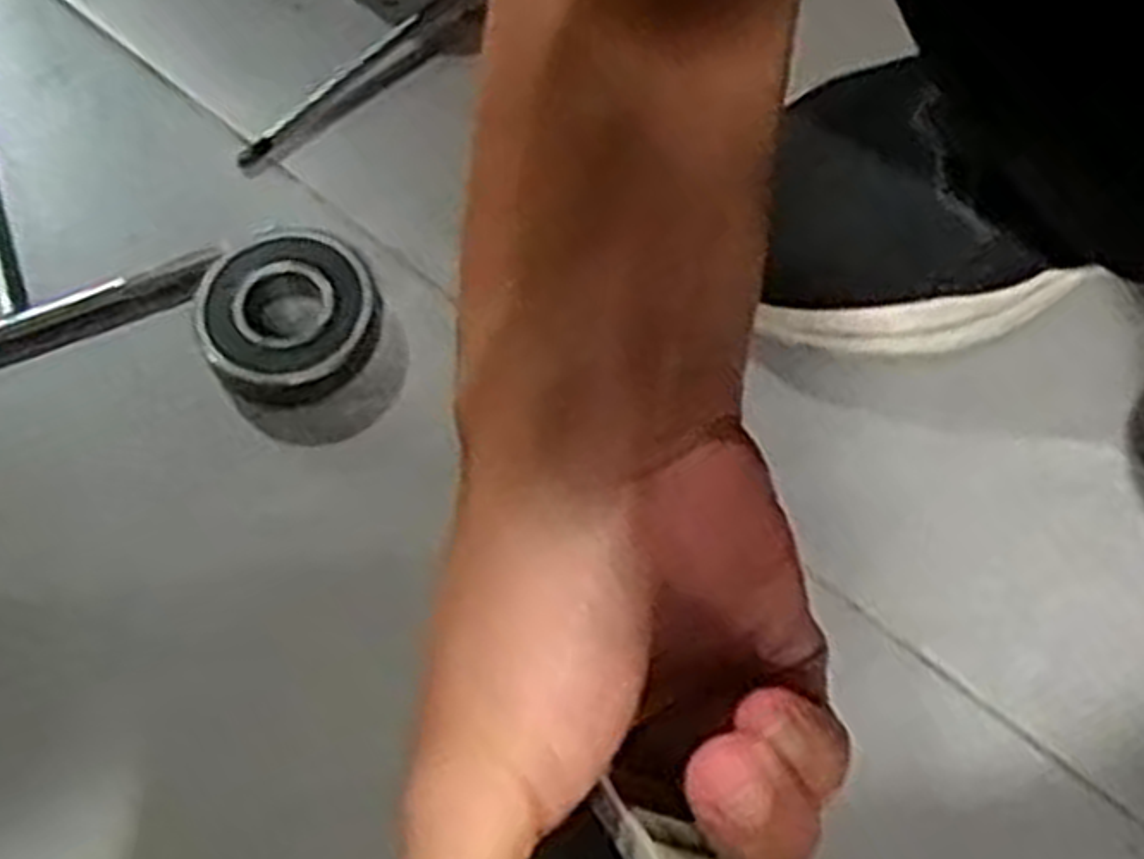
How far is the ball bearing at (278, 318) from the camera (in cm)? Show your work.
Endpoints: (195, 317), (385, 316)
True span ~ 6.5 cm
Apparent span = sqrt((385 - 195)**2 + (317 - 316)**2) = 190 px
Focal length ~ 1390 px
Depth = focal length * true span / apparent span = 1390 * 6.5 / 190 = 47.6 cm
